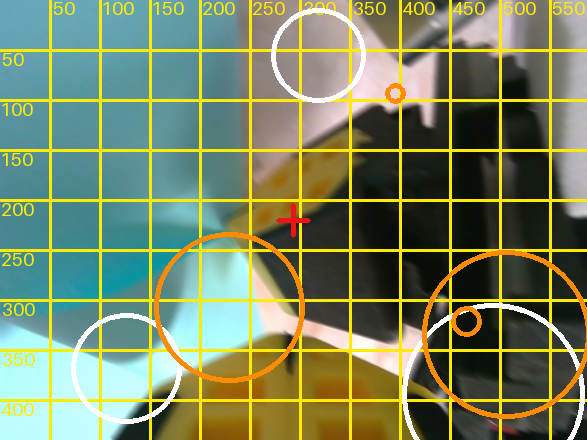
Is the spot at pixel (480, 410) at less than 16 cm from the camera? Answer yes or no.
Yes

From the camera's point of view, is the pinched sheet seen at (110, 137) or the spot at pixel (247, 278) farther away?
The spot at pixel (247, 278) is further.

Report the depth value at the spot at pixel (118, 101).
It's roughly 10.4 cm from the lens.

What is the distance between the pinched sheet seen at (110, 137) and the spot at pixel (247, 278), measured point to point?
Roughly 7.8 cm in a straight line.

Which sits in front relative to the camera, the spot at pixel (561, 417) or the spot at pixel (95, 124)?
The spot at pixel (561, 417) is nearer.

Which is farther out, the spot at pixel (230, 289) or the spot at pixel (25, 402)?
Looks like the spot at pixel (230, 289).

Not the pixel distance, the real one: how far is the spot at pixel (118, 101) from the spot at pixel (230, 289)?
Straight line: 8.1 cm.

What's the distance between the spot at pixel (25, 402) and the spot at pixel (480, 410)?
Around 11.8 cm, point to point.

